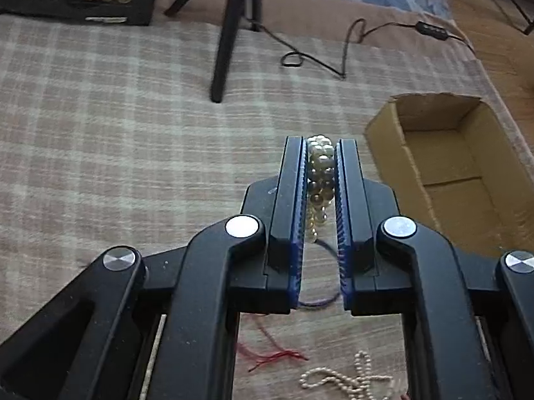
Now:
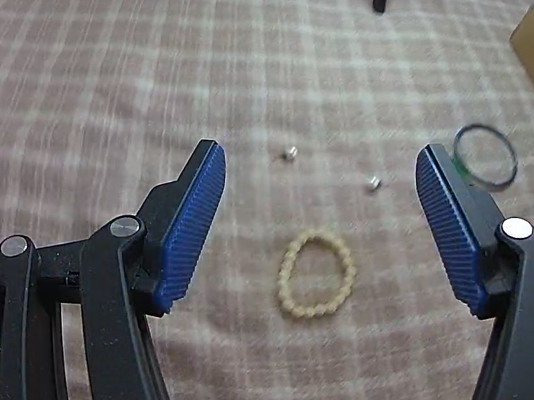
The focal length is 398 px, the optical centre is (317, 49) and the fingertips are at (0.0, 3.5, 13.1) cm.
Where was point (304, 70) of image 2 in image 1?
[119, 173]
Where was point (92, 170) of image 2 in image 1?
out of view
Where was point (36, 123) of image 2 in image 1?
out of view
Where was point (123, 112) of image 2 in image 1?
out of view
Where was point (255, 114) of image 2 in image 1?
[66, 219]
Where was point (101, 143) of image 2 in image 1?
out of view
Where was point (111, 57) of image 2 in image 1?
out of view
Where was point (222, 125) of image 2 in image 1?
[36, 228]
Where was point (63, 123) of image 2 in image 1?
out of view
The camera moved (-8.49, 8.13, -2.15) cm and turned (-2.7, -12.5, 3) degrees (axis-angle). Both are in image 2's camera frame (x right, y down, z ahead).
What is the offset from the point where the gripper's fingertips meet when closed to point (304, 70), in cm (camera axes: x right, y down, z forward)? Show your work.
In image 1: (119, 173)
Lens distortion: too large to triangulate
Depth by eye ≈ 36.0 cm
Right of the camera = (x − centre x) × depth / focal length = (304 − 317) × 36.0 / 398 = -1.2 cm
Down from the camera = (y − centre y) × depth / focal length = (70 − 49) × 36.0 / 398 = 1.9 cm
From the fingertips = (right, down, depth) − fingertips = (-1.2, 1.9, 36.0) − (0.0, 3.5, 13.1) = (-1.2, -1.6, 22.9) cm
Between the fingers? no
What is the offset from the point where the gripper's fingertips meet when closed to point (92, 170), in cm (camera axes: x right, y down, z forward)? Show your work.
In image 1: out of view, so can't triangulate
Depth by eye ≈ 24.7 cm
Right of the camera ≈ -16.5 cm
Down from the camera ≈ 8.8 cm
From the fingertips = (right, down, depth) − fingertips = (-16.5, 8.8, 24.7) − (0.0, 3.5, 13.1) = (-16.5, 5.3, 11.6) cm
Between the fingers? no
